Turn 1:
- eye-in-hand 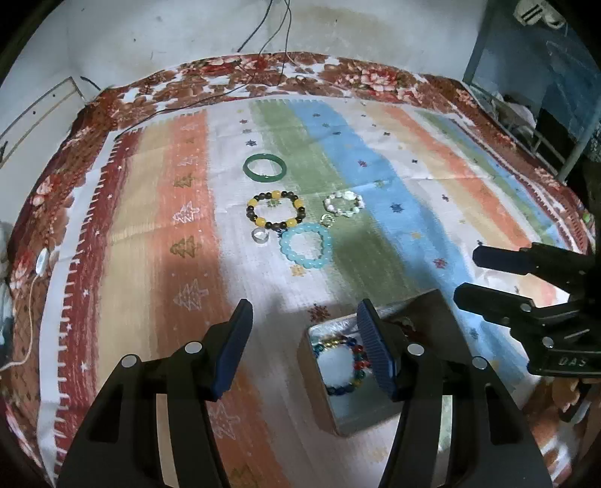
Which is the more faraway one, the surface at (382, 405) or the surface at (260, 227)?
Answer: surface at (260, 227)
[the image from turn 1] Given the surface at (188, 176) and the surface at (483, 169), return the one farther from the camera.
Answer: surface at (483, 169)
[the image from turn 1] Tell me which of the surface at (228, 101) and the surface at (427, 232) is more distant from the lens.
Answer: surface at (228, 101)
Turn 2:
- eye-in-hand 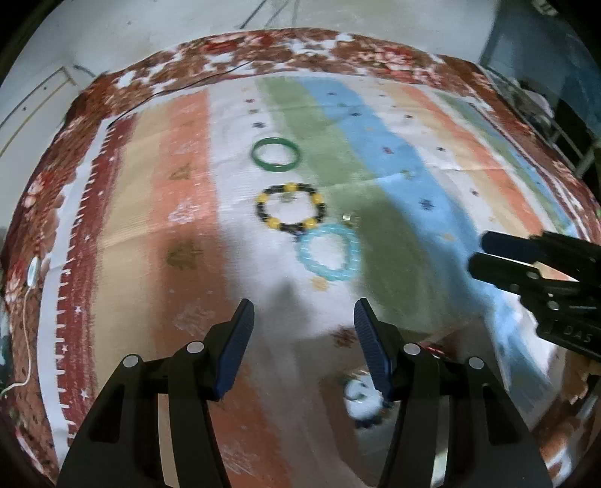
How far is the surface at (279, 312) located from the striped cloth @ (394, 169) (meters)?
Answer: 0.273
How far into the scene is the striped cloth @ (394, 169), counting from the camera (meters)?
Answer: 0.326
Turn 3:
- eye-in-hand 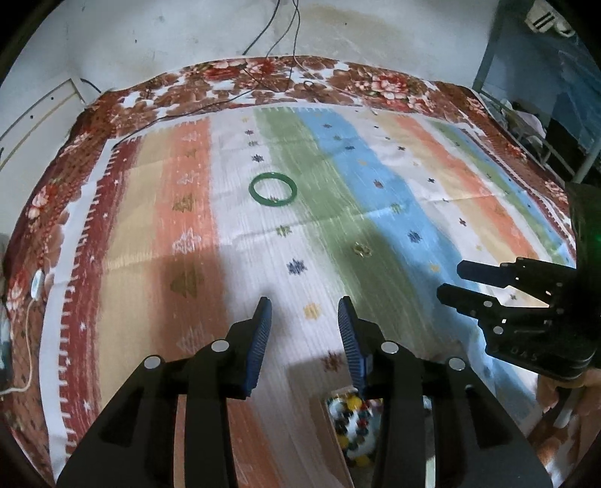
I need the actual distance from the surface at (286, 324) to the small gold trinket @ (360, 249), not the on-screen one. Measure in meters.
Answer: 0.140
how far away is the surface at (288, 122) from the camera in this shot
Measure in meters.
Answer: 0.491
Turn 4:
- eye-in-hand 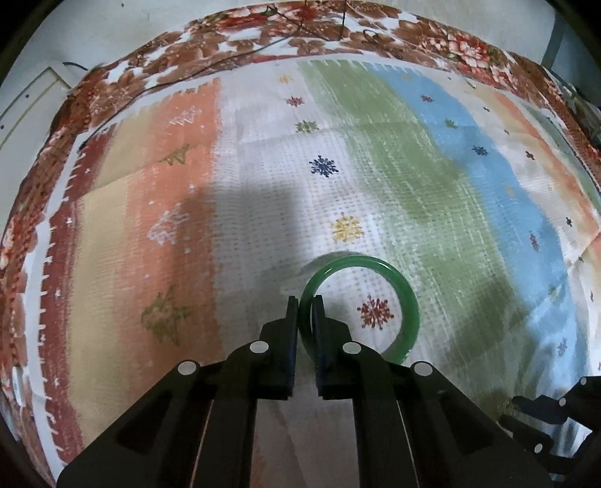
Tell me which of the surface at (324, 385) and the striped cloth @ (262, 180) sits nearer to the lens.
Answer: surface at (324, 385)
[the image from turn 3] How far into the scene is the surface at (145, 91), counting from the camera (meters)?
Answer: 0.538
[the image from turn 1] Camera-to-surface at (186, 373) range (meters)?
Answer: 0.061
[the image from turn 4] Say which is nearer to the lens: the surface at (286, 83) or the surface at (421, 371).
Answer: surface at (421, 371)
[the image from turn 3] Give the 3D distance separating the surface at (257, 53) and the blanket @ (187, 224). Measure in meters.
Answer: 0.859
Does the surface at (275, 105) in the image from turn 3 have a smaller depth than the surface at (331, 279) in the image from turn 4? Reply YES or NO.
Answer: NO
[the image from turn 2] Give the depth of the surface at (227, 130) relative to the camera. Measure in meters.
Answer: 0.343
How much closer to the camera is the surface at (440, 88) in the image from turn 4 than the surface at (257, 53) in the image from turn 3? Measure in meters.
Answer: 0.421
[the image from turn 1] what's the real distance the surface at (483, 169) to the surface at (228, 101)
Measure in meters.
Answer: 0.790
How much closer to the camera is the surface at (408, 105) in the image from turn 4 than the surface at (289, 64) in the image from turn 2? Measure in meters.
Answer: 0.313
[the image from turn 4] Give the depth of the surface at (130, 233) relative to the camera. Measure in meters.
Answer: 0.153
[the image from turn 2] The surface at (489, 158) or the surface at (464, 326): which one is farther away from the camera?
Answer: surface at (489, 158)
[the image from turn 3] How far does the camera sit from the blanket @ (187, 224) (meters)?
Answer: 0.293
